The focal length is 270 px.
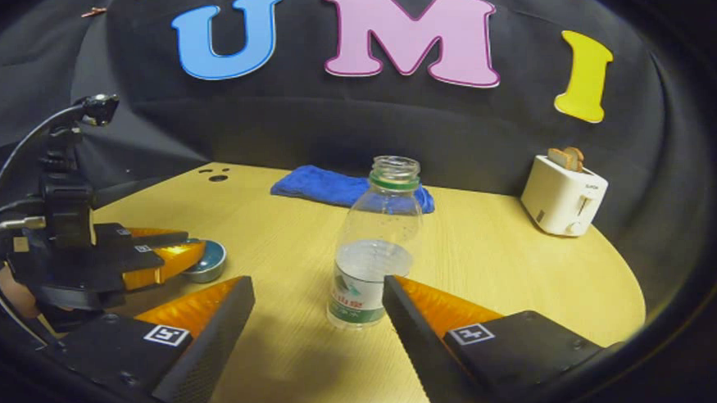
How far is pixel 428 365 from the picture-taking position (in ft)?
0.284

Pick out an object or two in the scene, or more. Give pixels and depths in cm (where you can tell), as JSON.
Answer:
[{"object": "teacup", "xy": [209, 263]}, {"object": "bottle", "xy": [373, 255], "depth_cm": 18.9}]

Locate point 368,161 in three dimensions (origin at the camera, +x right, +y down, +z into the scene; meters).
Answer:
(0.026, -0.112, 0.651)

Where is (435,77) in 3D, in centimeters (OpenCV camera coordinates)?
(17.9, -30.1, 49.8)

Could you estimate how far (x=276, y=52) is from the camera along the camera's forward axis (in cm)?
49.7

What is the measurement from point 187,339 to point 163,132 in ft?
2.424

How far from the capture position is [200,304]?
105 mm

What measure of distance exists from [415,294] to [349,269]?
76 mm

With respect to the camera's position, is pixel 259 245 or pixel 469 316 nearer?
pixel 469 316

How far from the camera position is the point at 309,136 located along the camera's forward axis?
0.630m

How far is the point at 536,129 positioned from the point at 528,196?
0.626 feet

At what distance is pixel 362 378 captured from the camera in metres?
0.195

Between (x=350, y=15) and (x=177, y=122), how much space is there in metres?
0.548

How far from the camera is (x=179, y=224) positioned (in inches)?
17.40

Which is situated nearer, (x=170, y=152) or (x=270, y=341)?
(x=270, y=341)

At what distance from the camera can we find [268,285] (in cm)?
31.4

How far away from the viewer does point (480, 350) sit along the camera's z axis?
71 millimetres

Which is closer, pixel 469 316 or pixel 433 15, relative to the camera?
pixel 469 316
